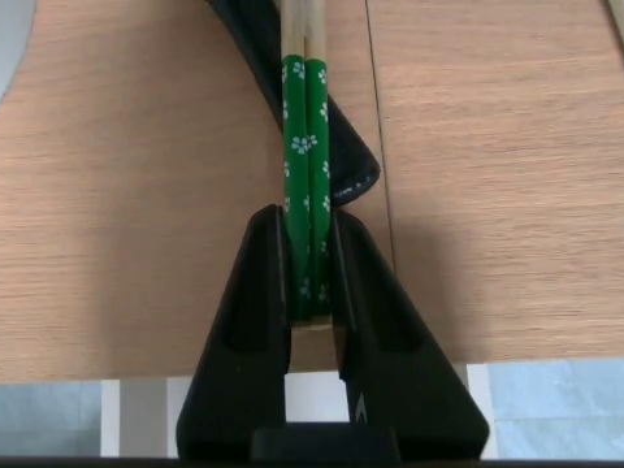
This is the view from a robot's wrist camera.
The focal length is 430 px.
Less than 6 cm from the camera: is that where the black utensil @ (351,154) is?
no
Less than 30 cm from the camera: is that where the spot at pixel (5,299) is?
yes
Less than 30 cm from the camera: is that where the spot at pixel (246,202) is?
yes
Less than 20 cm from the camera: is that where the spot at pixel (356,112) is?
yes
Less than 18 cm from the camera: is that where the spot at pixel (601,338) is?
yes
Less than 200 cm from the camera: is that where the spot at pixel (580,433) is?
yes
